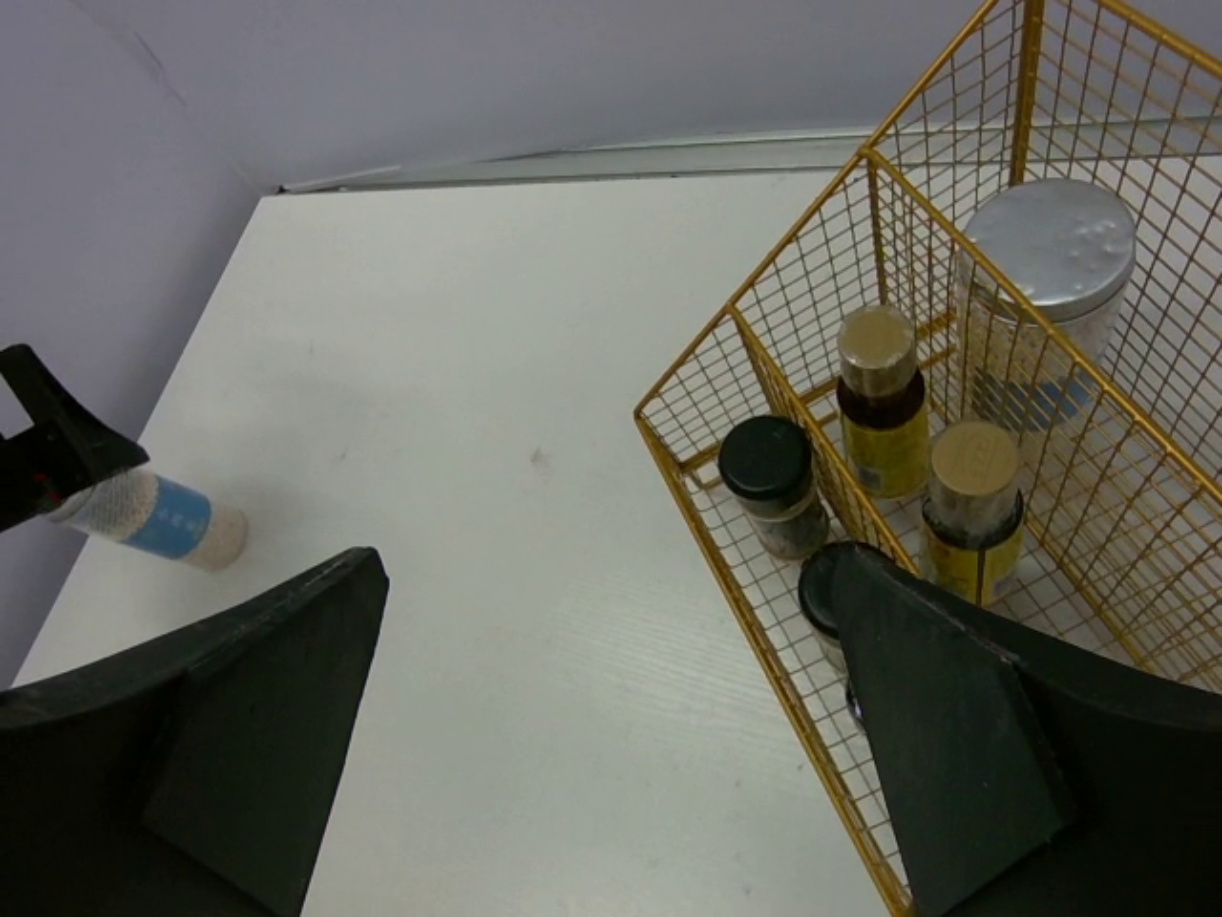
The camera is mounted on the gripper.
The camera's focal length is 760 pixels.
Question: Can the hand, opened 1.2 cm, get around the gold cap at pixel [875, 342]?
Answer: No.

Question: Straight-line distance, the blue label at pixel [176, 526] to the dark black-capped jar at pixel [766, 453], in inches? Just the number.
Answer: 19.0

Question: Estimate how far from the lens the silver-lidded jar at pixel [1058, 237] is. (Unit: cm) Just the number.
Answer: 27.2

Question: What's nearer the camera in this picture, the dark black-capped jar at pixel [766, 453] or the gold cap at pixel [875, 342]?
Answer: gold cap

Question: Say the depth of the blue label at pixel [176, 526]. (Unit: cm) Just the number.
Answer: 58.6

